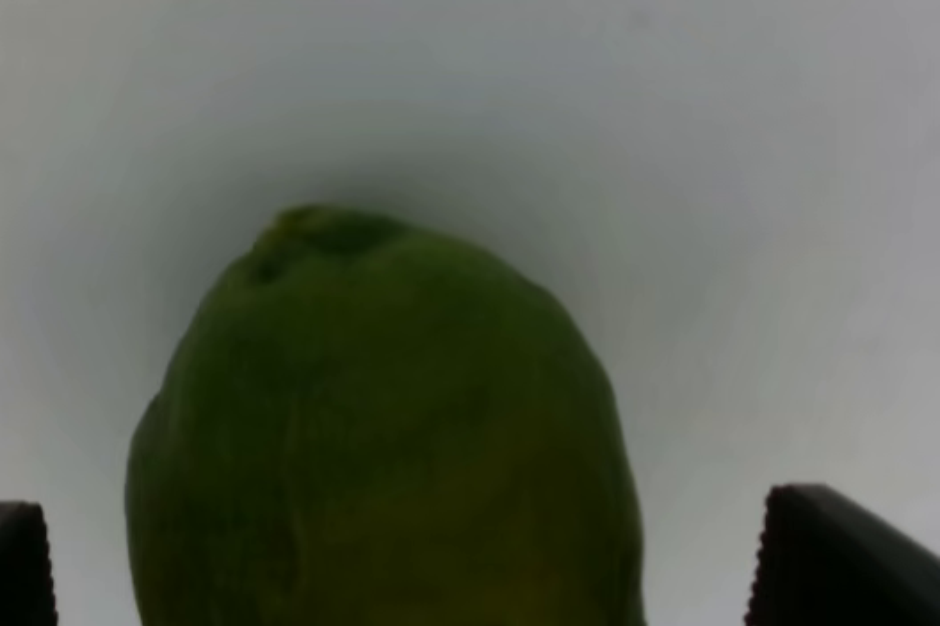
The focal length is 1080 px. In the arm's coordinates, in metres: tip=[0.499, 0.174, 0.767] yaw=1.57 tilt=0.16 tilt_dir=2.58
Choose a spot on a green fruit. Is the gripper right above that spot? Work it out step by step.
Green fruit: pixel (380, 488)
Going straight down, the gripper lands at: (409, 526)
Offset right in the image ~ -0.004 m
Offset up in the image ~ 0.012 m
Image right, in the arm's axes = (cos(yaw), sin(yaw)) = (cos(1.57), sin(1.57)) = (0.001, 1.000)
Image up, in the arm's axes = (-sin(yaw), cos(yaw)) = (-1.000, 0.001)
Move = offset right * image right + offset up * image up = -0.004 * (0.001, 1.000) + 0.012 * (-1.000, 0.001) = (-0.012, -0.004) m
Target = tip + move = (0.499, 0.174) + (-0.012, -0.004) = (0.487, 0.170) m
Length of the move = sqrt((-0.012)**2 + (-0.004)**2) = 0.013 m
Lined up (within 0.02 m)? 0.013 < 0.02, so yes
